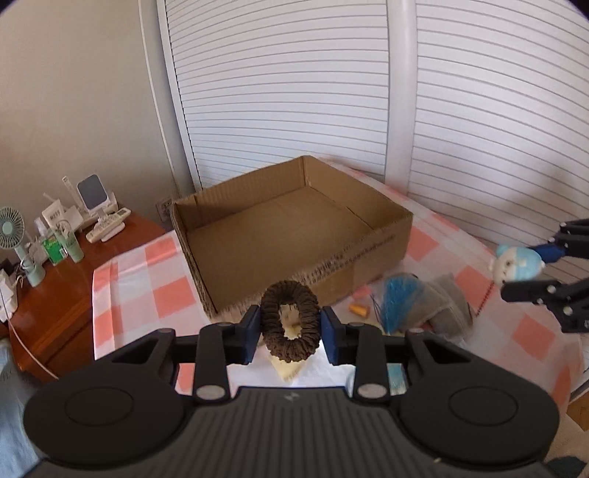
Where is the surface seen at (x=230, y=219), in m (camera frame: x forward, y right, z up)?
(0.452, -0.102, 0.046)

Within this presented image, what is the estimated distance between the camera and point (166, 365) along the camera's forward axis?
7.4 centimetres

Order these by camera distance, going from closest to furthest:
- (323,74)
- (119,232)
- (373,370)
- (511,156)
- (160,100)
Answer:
(373,370) → (511,156) → (323,74) → (119,232) → (160,100)

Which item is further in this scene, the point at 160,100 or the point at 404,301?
the point at 160,100

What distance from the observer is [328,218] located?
422mm

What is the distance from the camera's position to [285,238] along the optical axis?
395 mm

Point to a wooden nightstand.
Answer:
(55, 301)

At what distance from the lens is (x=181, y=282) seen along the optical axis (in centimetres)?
36.6

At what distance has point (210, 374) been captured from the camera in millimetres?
68

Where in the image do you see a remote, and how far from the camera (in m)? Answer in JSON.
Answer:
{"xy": [109, 228], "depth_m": 0.571}

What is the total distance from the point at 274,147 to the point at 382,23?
0.43 m

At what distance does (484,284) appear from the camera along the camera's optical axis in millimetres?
301

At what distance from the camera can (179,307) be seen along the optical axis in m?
0.33

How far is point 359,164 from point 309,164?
171 mm

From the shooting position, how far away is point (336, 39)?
43.3 centimetres

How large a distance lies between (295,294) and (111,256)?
554mm

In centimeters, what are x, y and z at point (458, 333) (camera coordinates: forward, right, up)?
(24.9, 18.1, -9.4)

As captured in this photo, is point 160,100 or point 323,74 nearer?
point 323,74

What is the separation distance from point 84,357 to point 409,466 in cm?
66.6
